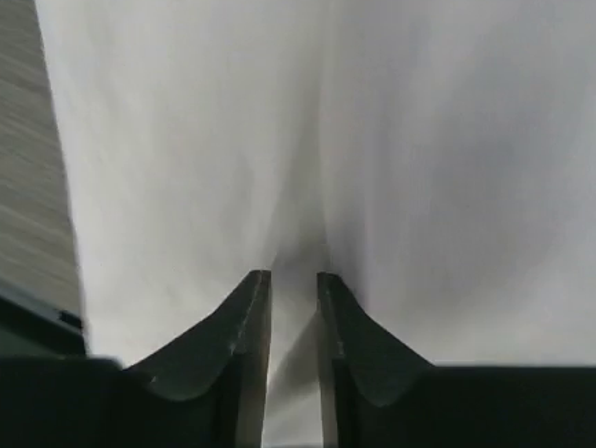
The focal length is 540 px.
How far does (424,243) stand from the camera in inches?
5.67

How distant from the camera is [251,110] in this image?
0.139 metres

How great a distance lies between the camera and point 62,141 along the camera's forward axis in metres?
0.155

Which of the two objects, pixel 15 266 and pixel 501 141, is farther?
pixel 15 266

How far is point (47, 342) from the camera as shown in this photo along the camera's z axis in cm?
19.1

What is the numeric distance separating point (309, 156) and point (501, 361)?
81 mm

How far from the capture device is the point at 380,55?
0.413 ft

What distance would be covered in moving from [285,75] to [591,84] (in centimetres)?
7.0

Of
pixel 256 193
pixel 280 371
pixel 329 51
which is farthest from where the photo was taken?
pixel 280 371

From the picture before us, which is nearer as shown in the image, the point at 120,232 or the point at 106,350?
the point at 120,232

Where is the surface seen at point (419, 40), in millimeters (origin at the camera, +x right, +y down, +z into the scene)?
(28, -42, 122)

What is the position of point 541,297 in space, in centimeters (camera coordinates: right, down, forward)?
(6.5, 1.9, 14.3)

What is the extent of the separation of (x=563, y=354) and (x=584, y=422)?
0.131 meters

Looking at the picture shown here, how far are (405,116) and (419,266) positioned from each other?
42 millimetres

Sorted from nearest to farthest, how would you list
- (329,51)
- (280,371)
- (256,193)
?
1. (329,51)
2. (256,193)
3. (280,371)

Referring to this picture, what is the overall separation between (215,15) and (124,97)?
0.113 ft

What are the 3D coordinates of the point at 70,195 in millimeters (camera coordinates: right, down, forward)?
(-68, -9, 162)

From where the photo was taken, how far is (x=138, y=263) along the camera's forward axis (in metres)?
0.168

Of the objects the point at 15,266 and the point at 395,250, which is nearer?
the point at 395,250

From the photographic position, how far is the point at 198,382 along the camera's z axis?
74mm

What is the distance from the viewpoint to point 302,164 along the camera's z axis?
0.142 metres

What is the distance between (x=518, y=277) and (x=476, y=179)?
0.030m

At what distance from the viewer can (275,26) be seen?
128 millimetres
